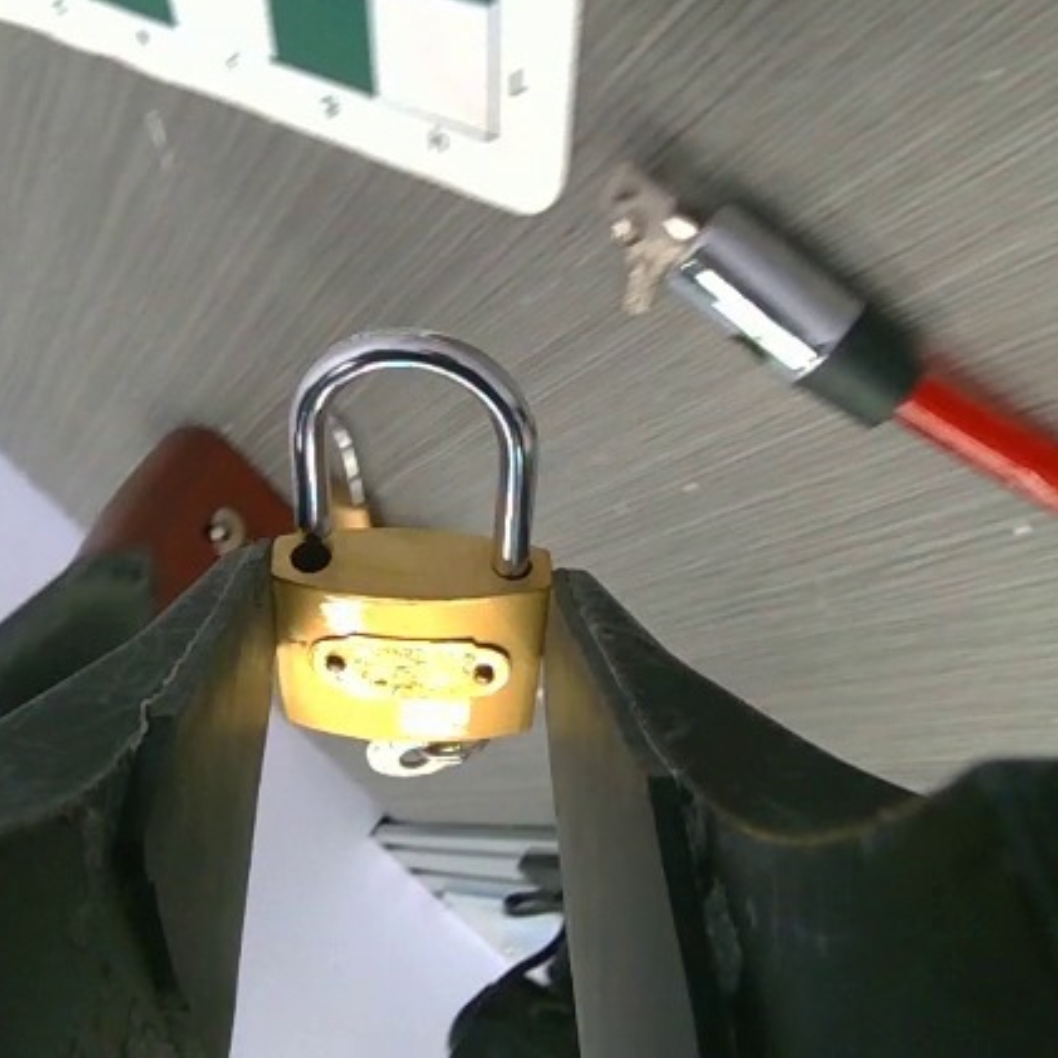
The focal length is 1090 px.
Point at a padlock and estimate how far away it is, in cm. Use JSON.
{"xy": [410, 606], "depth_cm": 13.9}
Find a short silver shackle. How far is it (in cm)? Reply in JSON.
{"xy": [418, 355], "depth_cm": 12.8}
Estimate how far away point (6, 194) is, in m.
0.470
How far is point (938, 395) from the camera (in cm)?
25.0
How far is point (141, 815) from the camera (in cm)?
6.8
